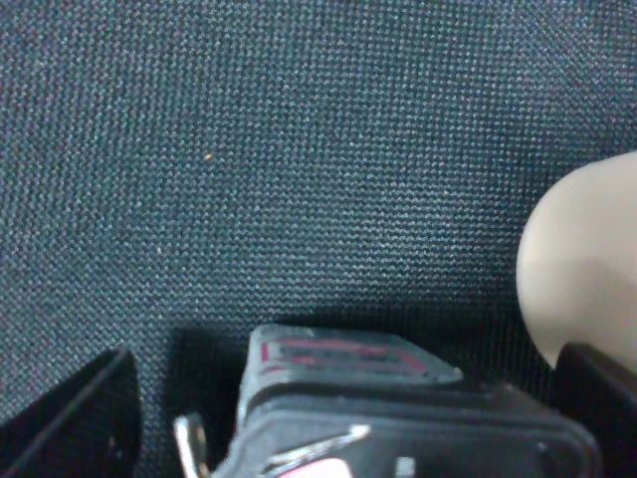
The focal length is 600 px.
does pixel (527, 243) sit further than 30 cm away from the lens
No.
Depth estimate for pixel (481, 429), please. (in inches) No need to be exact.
That's 3 in.
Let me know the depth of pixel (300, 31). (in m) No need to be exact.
I'd say 0.15 m.
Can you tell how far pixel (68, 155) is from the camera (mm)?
About 140 mm from the camera.
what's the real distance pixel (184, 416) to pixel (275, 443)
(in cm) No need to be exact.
Just about 8 cm.
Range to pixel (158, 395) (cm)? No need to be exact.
About 14 cm from the camera.
